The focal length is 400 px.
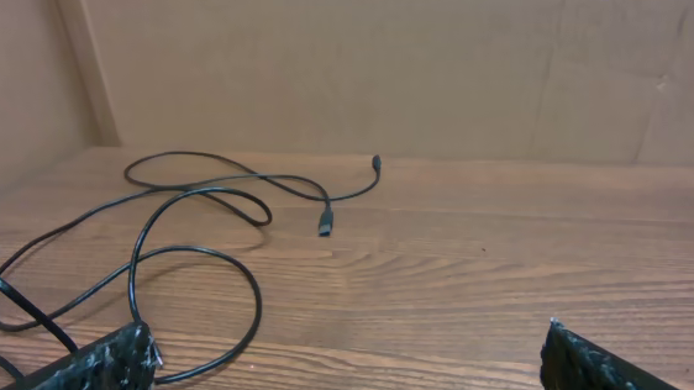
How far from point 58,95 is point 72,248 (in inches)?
13.78

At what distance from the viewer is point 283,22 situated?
0.56m

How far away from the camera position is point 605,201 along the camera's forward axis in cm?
47.5

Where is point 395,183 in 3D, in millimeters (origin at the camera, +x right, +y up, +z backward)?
(65, 15, -536)

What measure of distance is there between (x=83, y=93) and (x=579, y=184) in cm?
77.5

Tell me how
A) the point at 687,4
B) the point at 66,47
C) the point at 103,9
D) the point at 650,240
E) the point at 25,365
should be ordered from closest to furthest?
the point at 25,365 → the point at 650,240 → the point at 687,4 → the point at 103,9 → the point at 66,47

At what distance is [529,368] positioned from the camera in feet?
0.91

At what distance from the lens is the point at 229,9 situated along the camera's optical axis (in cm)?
56.5

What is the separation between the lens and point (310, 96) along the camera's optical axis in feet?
1.98

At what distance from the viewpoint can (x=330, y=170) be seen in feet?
1.90

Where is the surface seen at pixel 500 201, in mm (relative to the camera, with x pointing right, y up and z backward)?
(187, -8, -484)

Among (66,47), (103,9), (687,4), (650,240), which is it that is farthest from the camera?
(66,47)

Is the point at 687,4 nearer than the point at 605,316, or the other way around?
the point at 605,316

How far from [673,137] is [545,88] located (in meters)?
0.19

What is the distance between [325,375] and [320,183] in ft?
0.99

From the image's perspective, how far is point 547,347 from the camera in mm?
93

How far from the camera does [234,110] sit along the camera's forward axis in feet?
2.08

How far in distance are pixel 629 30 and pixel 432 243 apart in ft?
1.25

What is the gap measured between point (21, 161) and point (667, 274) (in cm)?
81.5

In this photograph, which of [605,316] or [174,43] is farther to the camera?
[174,43]

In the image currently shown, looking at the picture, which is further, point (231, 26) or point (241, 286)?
point (231, 26)

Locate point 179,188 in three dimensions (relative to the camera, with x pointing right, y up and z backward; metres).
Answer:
(-0.226, 0.009, -0.545)

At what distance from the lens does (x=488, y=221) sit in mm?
446
